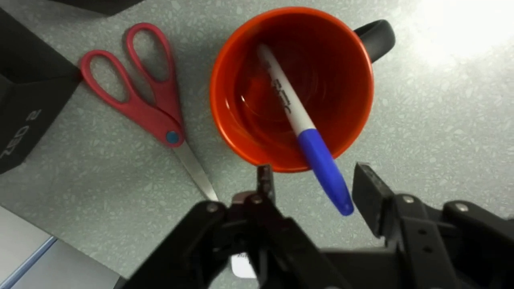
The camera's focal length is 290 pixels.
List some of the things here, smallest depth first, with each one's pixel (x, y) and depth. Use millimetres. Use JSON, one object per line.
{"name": "blue marker", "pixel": [313, 147], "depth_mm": 145}
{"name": "black box", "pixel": [36, 82], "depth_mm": 172}
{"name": "orange mug", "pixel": [327, 63], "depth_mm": 191}
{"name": "red scissors", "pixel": [164, 119], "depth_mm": 229}

